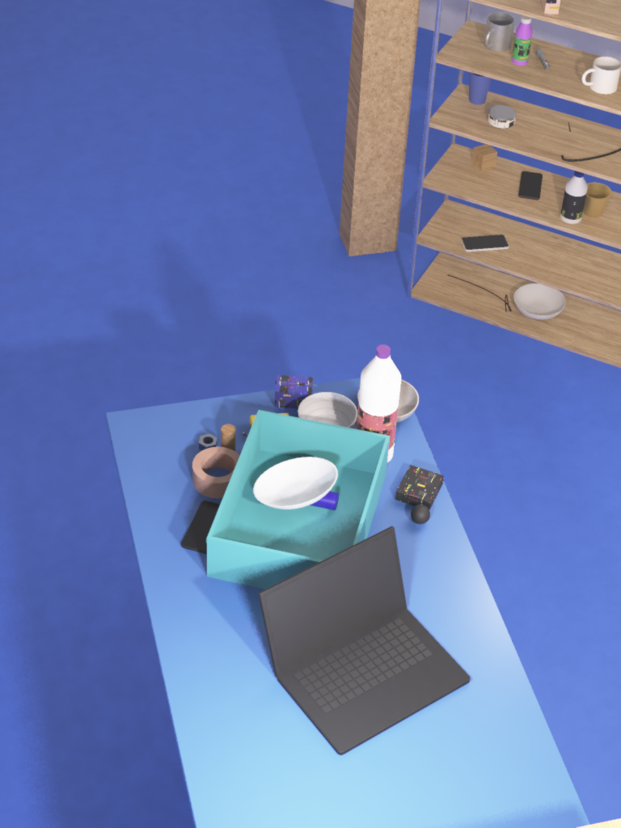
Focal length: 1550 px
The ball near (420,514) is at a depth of 3.35 meters.
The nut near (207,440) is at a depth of 3.53 meters.
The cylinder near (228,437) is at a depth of 3.46 meters.
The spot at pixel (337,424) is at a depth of 3.59 meters.
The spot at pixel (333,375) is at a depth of 4.89 meters.
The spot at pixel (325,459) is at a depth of 3.41 meters.
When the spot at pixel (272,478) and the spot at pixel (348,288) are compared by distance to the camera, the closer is the spot at pixel (272,478).
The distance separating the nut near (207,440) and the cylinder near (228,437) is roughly 0.08 meters.
